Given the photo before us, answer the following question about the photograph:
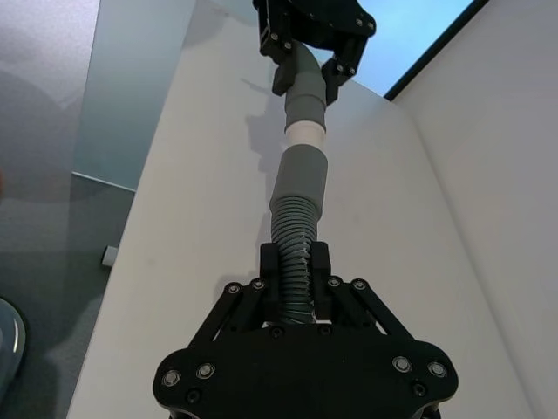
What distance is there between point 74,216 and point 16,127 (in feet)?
1.43

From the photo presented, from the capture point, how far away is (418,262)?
475 millimetres

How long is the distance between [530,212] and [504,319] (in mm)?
170

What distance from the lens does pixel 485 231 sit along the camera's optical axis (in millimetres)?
586

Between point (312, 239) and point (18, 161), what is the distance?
4.606 ft

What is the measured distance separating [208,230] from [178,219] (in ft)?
0.10

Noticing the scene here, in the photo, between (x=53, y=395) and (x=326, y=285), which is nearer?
(x=326, y=285)

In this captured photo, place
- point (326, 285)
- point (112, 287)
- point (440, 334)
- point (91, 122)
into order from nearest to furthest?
point (326, 285)
point (112, 287)
point (440, 334)
point (91, 122)

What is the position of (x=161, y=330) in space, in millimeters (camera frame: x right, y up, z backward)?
(-84, -86, -242)

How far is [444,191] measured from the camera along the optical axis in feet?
2.23

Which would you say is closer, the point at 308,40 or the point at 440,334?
the point at 308,40

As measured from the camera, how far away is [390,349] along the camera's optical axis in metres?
0.11

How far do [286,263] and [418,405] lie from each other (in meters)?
0.08

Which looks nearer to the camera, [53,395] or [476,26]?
[476,26]

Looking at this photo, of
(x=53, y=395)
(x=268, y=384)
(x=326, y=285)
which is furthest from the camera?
(x=53, y=395)

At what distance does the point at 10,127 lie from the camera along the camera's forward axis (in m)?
1.25

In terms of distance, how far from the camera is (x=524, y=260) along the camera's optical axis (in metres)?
0.52

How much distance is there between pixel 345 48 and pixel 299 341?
0.23 metres

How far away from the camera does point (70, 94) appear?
4.806ft

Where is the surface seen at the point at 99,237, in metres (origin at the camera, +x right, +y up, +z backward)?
(-0.631, -0.100, -1.188)

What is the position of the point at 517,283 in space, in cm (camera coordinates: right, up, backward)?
(36.0, -11.2, -51.5)

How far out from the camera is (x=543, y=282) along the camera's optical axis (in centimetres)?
48.7

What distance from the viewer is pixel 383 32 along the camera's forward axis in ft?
2.60
